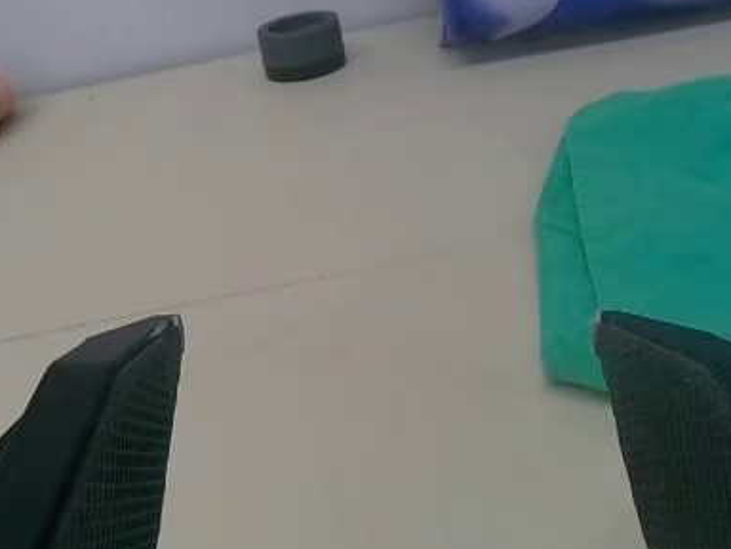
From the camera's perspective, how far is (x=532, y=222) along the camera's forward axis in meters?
0.33

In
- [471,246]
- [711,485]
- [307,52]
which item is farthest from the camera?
[307,52]

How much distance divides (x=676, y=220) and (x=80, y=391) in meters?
0.28

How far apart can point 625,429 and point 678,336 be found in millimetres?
16

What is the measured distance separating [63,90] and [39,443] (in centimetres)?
66.1

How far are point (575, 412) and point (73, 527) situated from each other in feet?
0.60

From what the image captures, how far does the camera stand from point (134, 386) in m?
0.08

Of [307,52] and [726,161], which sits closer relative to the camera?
[726,161]

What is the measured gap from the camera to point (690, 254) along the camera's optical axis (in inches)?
11.08

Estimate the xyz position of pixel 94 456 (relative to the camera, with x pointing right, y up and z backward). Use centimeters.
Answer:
(-2.5, -1.7, -6.8)

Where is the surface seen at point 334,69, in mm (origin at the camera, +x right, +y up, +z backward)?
(-24, 158, -579)

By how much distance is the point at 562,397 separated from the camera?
0.758 feet

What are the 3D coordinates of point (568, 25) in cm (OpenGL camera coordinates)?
(13.9, 17.1, -52.2)

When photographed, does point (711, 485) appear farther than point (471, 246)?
No

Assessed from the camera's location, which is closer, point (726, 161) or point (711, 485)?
point (711, 485)

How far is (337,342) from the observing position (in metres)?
0.27

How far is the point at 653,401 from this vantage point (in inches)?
3.46

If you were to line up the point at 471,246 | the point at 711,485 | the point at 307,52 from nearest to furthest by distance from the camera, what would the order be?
the point at 711,485 → the point at 471,246 → the point at 307,52

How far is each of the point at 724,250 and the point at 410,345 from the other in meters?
0.12

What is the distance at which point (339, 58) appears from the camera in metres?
0.58

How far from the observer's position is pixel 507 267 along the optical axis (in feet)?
0.98

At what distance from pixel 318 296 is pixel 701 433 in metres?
0.23

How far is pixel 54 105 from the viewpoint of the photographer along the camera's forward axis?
62.9 cm
